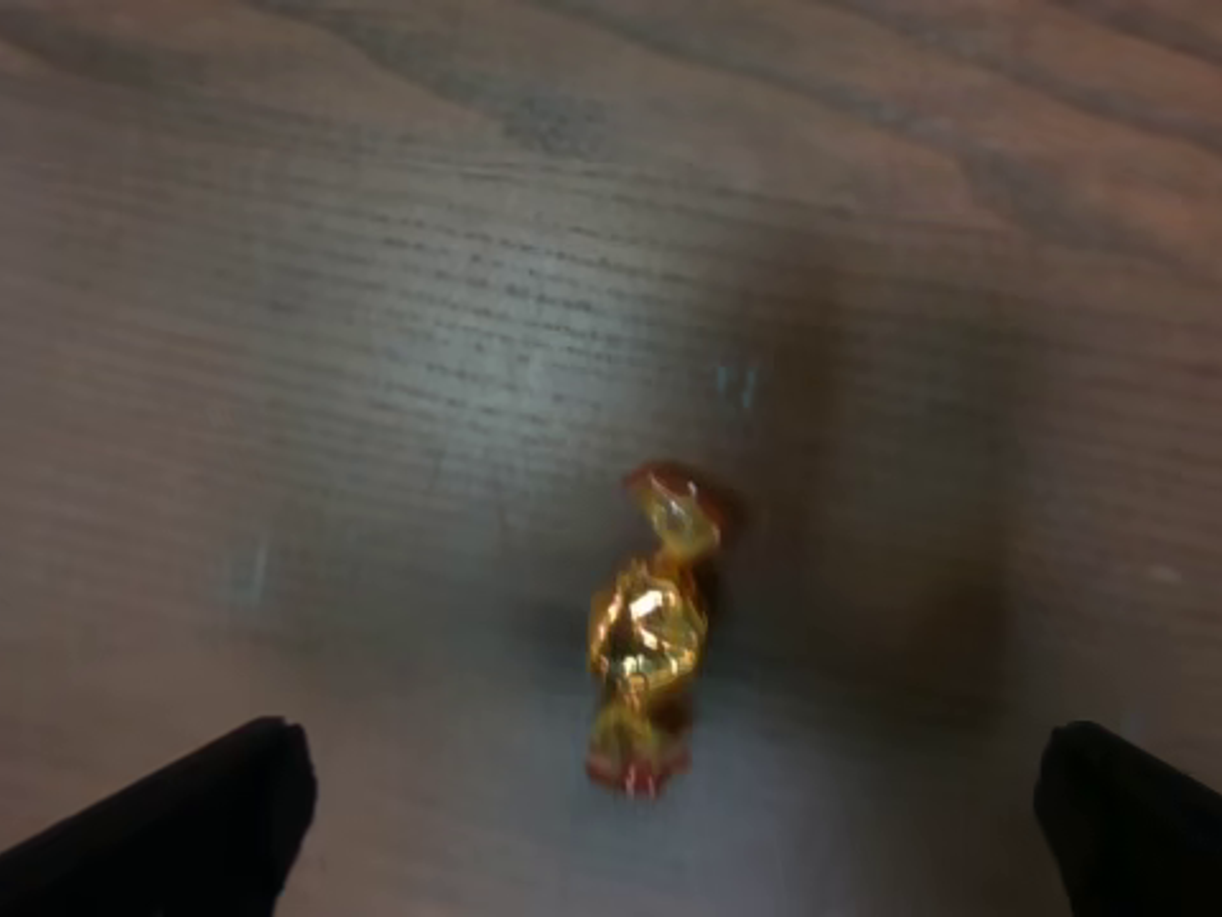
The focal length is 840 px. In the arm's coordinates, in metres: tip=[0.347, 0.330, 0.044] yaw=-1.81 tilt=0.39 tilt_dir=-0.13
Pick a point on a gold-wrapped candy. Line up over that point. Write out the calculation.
Gold-wrapped candy: at (647, 625)
Spot straight below the gripper: (704, 617)
Gap right in the picture ≈ -0.010 m
Gap up in the picture ≈ -0.001 m
Picture right, in the arm's axes = (cos(yaw), sin(yaw)) = (cos(-1.81), sin(-1.81)) = (-0.237, -0.972)
Picture up, in the arm's axes = (-sin(yaw), cos(yaw)) = (0.972, -0.237)
Move = gap right * picture right + gap up * picture up = -0.010 * (-0.237, -0.972) + (-0.001) * (0.972, -0.237) = (0.001, 0.010) m
Target = tip + move = (0.347, 0.330) + (0.001, 0.010) = (0.348, 0.340) m
Length of the move = sqrt(0.001^2 + 0.010^2) = 0.010 m
Lined up already (within 0.02 m)? 0.010 < 0.02, so yes
